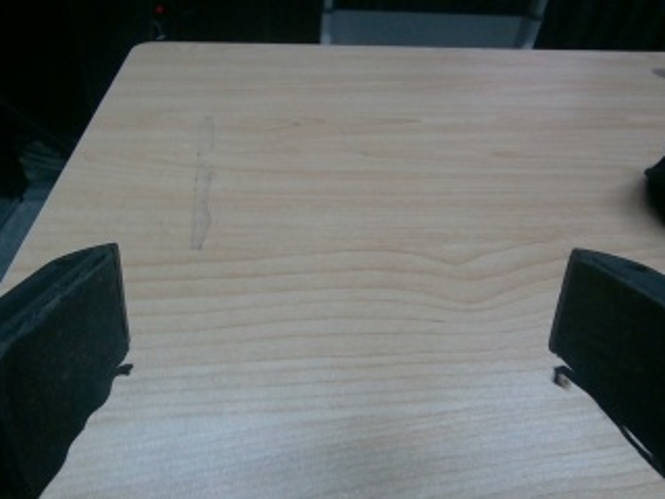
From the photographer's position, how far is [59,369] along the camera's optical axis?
6.5 centimetres

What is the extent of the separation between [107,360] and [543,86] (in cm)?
45.9

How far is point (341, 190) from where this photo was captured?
0.842ft

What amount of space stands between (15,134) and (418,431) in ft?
4.45

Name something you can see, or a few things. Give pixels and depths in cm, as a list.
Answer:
- tabletop [356,208]: 24.4 cm

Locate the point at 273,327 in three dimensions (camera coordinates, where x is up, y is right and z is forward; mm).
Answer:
(-30, -23, 174)

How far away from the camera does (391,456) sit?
5.51 inches

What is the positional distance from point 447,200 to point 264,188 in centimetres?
10.3

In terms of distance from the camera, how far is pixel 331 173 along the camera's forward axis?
271 millimetres

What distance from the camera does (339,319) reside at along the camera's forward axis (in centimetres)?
18.1

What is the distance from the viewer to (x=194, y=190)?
0.796ft

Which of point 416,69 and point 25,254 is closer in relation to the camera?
point 25,254

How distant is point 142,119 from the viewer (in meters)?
0.31

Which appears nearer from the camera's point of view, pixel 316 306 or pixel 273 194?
pixel 316 306

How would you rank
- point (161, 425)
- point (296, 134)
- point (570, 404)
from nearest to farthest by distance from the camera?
point (161, 425) → point (570, 404) → point (296, 134)

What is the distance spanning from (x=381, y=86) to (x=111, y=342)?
14.41 inches

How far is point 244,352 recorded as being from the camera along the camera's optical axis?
0.16 metres

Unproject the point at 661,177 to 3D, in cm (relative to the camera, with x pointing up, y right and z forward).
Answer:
(3.9, 17.9, 25.9)
